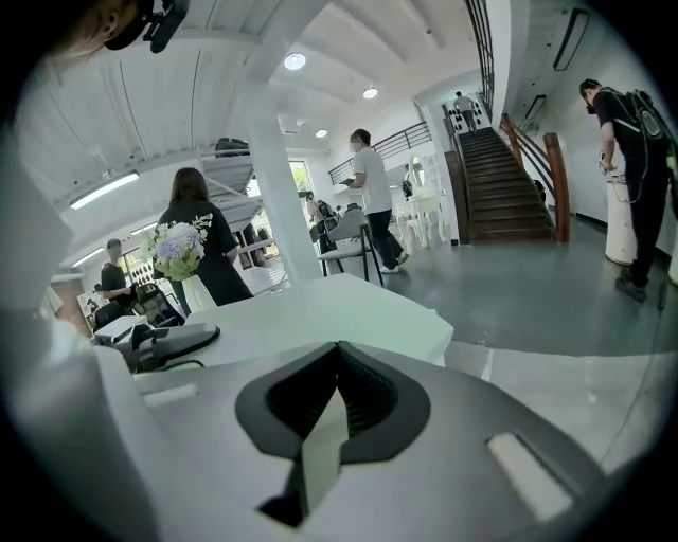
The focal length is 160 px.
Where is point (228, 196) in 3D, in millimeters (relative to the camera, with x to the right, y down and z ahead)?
(-1335, -834, 1616)

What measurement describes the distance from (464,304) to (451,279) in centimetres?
39.4

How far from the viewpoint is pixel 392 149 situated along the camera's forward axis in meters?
5.26

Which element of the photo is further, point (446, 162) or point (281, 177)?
point (446, 162)

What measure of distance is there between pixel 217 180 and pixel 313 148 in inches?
256.88

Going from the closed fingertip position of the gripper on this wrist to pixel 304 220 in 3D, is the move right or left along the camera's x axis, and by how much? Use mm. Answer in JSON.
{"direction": "left", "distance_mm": 288}

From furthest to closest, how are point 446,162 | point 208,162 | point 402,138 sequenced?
point 402,138
point 446,162
point 208,162

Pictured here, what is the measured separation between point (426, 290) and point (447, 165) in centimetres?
169.9

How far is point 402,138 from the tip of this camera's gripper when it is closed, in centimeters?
711.3

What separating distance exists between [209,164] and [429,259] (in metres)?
2.54

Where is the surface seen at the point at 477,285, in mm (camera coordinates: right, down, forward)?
(1118, 161, 1059)

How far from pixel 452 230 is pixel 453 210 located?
276mm

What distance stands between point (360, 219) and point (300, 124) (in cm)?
625.0

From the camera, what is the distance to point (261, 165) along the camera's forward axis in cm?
107.9

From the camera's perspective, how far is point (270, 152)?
1093 mm

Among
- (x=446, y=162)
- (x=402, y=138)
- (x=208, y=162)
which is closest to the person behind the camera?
(x=208, y=162)

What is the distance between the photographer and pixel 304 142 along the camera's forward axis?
5.91 metres

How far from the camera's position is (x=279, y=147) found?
1131 millimetres

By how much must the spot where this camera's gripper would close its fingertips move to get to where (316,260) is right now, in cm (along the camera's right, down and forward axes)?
(-19.6, -9.4, 129.6)

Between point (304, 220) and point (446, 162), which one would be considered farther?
point (446, 162)

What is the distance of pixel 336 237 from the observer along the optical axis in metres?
1.63

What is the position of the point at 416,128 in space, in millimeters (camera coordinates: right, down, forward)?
(2756, -4872, 4321)

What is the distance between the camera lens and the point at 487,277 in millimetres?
1082

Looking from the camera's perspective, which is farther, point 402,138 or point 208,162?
point 402,138

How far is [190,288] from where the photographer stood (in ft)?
1.08

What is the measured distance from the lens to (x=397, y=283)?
1.55m
